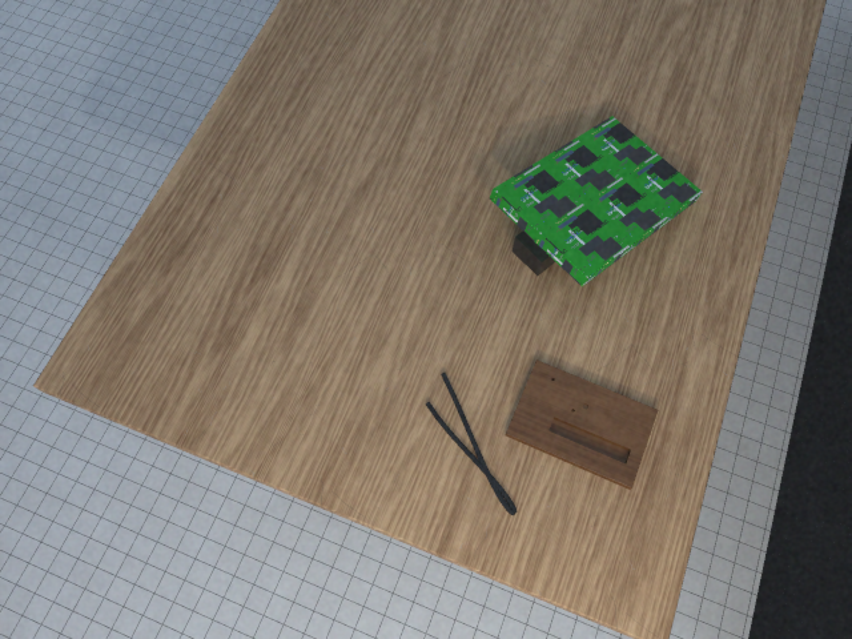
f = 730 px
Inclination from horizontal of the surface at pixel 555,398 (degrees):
0 deg
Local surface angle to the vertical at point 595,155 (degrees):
78 deg
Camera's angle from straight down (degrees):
23 deg
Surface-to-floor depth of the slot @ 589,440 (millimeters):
9 mm
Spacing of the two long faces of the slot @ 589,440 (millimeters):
20 mm
